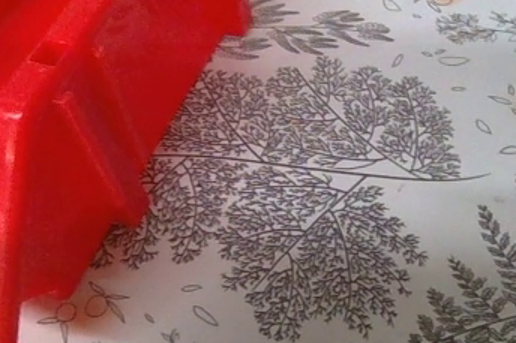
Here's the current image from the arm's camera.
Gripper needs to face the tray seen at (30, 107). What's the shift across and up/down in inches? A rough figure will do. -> The planar move that aligns the end effector with the tray seen at (30, 107) is 2 inches to the left and 1 inch up.
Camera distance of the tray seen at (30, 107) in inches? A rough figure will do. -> The z-distance from the camera to the tray seen at (30, 107) is 5 inches.
